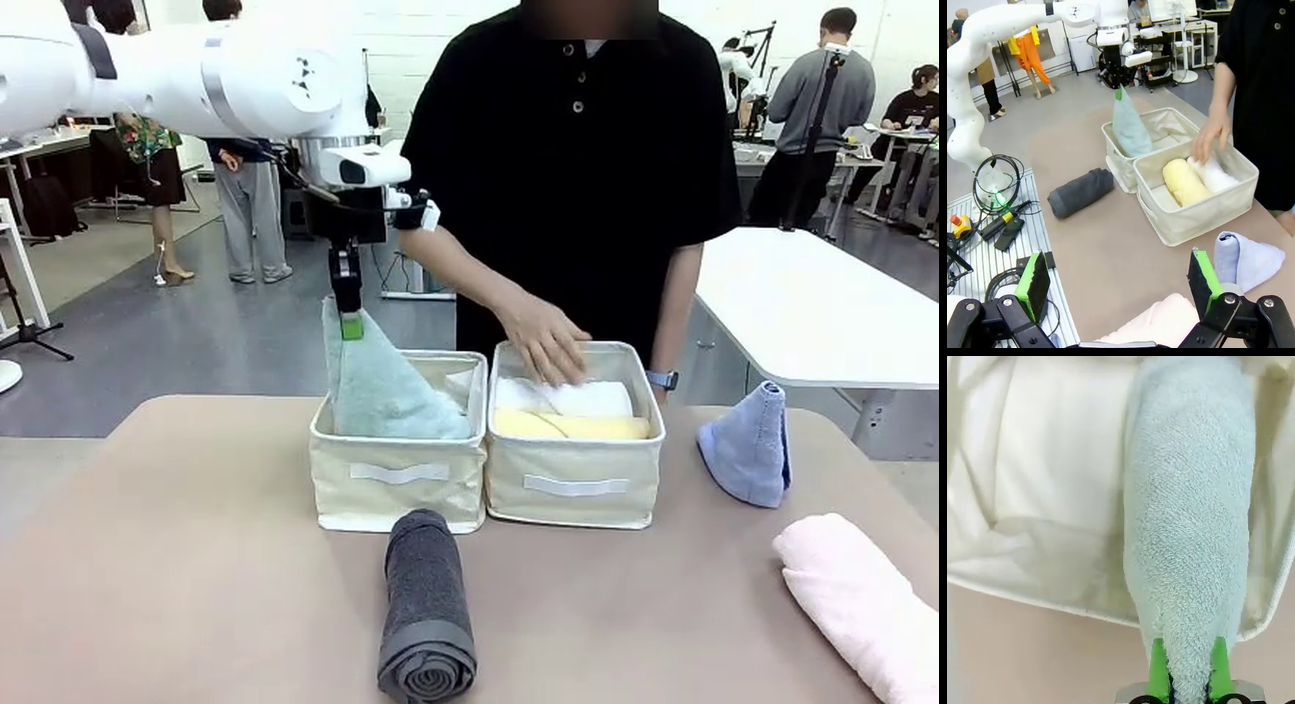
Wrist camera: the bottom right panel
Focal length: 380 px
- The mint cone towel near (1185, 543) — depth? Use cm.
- 15 centimetres
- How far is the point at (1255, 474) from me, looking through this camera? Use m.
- 0.30 metres
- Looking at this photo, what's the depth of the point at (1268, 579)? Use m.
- 0.26 metres
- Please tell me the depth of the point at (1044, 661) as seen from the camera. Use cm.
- 44 centimetres
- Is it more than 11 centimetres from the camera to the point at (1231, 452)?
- yes
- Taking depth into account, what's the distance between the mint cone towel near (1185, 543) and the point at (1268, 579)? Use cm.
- 13 centimetres
